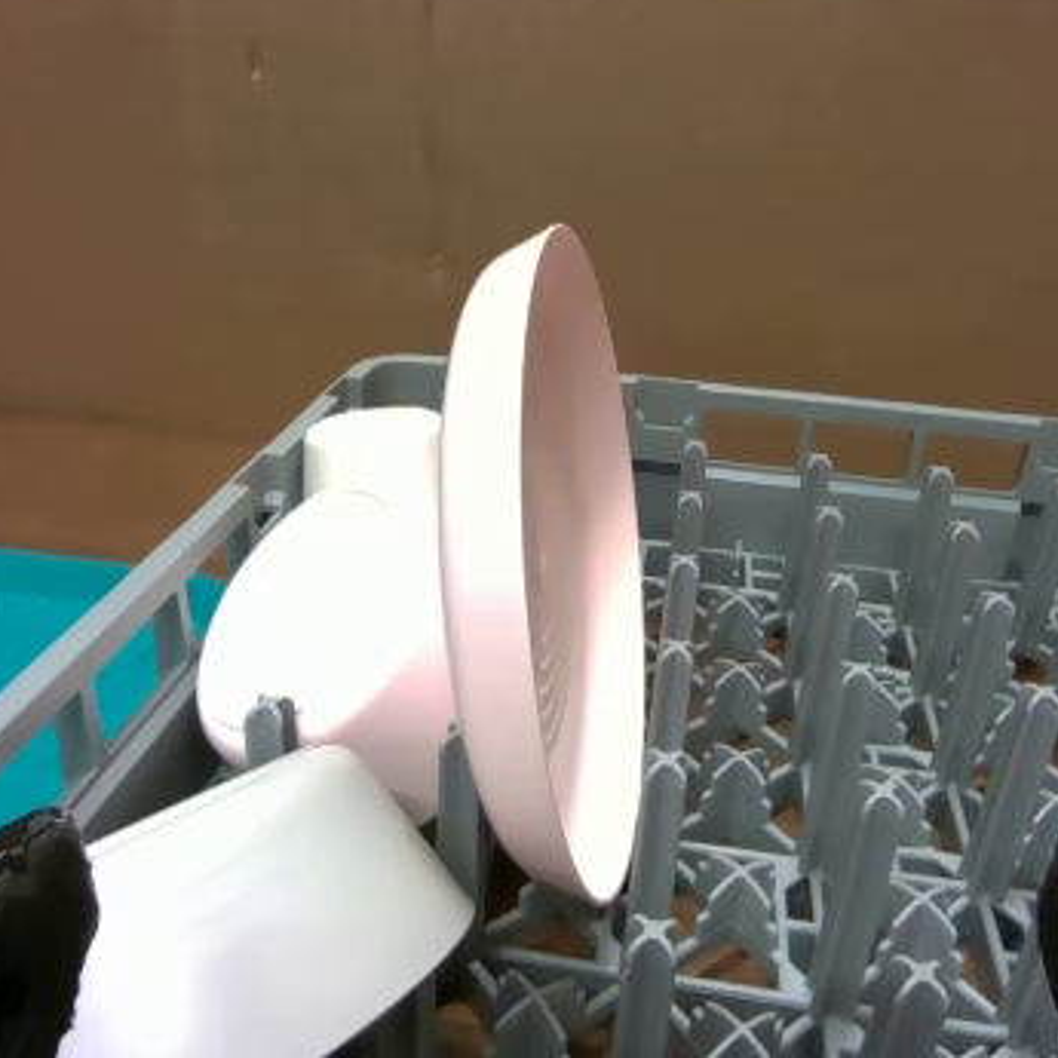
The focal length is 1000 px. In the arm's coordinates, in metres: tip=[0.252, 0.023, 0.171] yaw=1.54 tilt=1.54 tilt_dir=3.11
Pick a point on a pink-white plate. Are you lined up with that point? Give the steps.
Pink-white plate: pixel (498, 553)
Going straight down, the gripper lands: below the image
Gap right in the image ~ -0.012 m
Gap up in the image ~ 0.103 m
Image right, in the arm's axes = (cos(yaw), sin(yaw)) = (cos(1.54), sin(1.54)) = (0.031, 1.000)
Image up, in the arm's axes = (-sin(yaw), cos(yaw)) = (-1.000, 0.031)
Move = gap right * image right + gap up * image up = -0.012 * (0.031, 1.000) + 0.103 * (-1.000, 0.031) = (-0.103, -0.009) m
Goal = tip + move = (0.252, 0.023) + (-0.103, -0.009) = (0.149, 0.014) m
Distance to move = sqrt((-0.103)**2 + (-0.009)**2) = 0.103 m
Lined up (within 0.02 m)? 0.103 >= 0.02, so no
